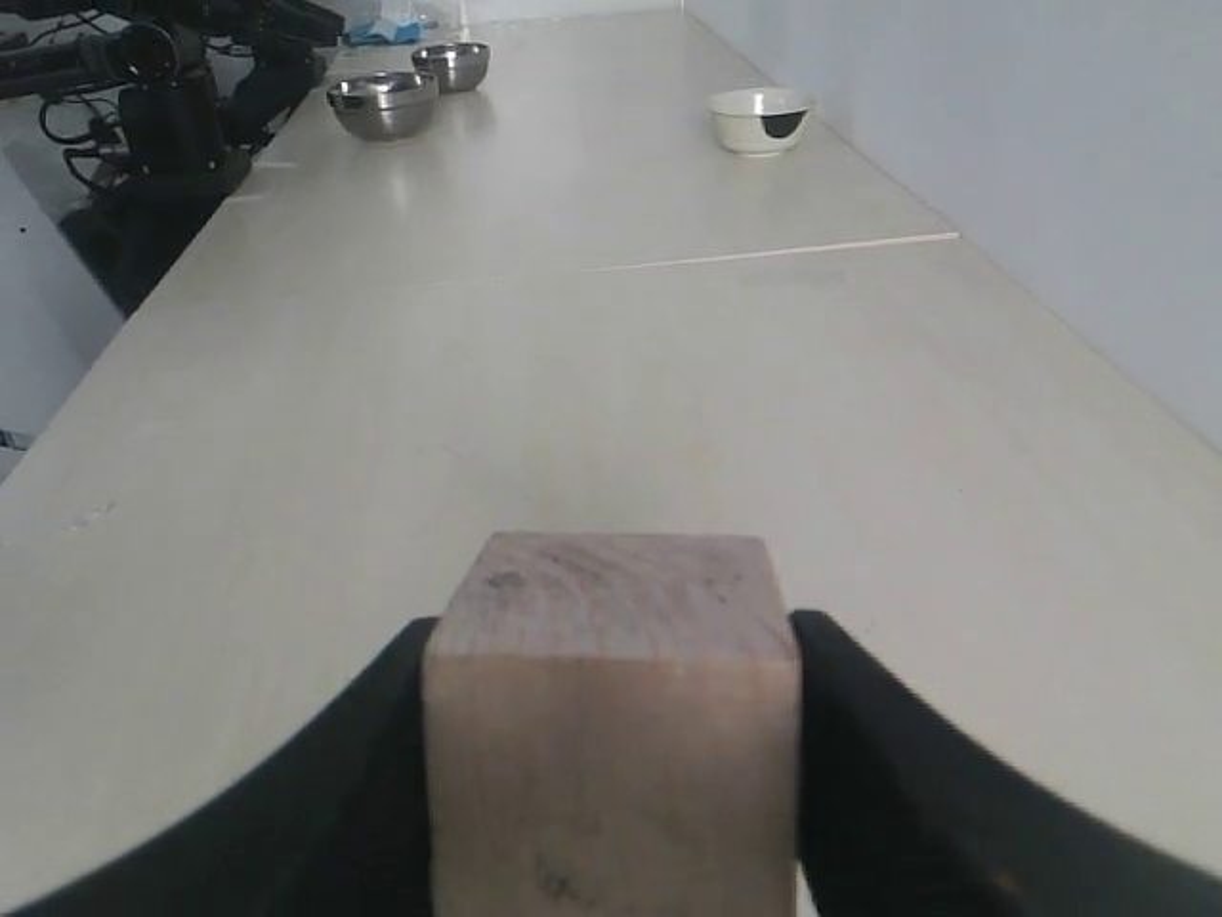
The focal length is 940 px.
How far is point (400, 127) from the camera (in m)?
1.274
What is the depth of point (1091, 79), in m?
0.635
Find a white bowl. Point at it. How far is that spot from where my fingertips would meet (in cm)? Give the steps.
Where the fingertips would meet: at (620, 687), depth ≈ 12.0 cm
White bowl: at (760, 123), depth ≈ 105.3 cm
Ahead = object depth − fingertip depth = 105.3 − 12.0 = 93.3 cm
Right of the fingertips ≈ 16.9 cm
Down from the fingertips ≈ -36.7 cm
Total distance = √(ahead² + right² + down²) = √(93.3² + 16.9² + (-36.7)²) = 101.7 cm
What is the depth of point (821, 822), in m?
0.102
